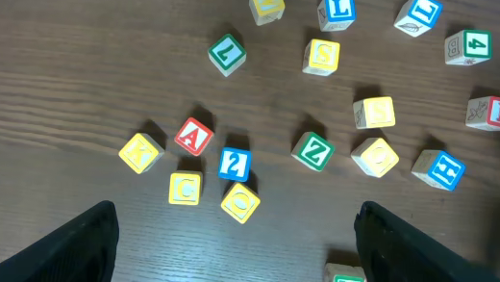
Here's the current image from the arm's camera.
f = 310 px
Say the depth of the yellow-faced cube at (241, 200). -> Looks like 0.309 m.
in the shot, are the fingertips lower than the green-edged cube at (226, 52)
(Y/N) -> Y.
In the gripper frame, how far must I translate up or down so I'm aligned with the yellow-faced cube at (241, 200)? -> It's 0.145 m down in the gripper's frame.
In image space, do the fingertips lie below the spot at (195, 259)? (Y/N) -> N.
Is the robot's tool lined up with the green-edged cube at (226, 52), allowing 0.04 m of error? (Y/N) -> Y
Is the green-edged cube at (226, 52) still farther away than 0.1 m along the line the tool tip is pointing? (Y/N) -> Y
